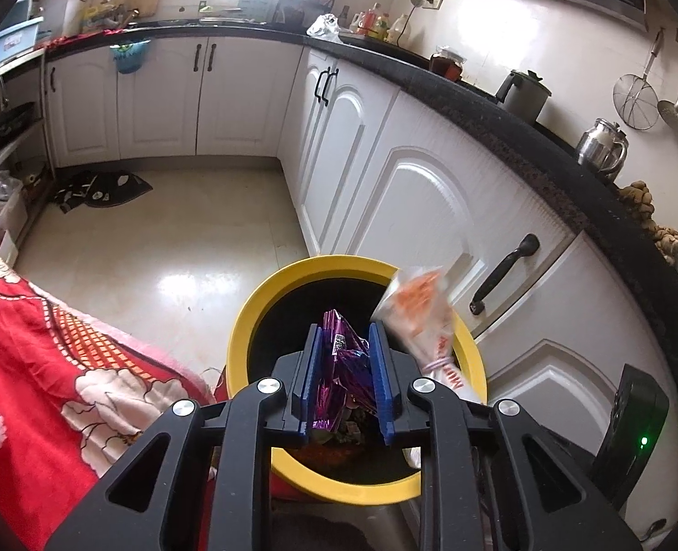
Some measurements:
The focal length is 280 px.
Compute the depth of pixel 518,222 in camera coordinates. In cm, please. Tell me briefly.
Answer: It's roughly 25.6cm from the lens.
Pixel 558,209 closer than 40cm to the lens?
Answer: yes
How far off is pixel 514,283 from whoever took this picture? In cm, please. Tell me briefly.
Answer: About 26.5cm from the camera.
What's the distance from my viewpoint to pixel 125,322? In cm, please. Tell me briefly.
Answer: Looks like 65.8cm.
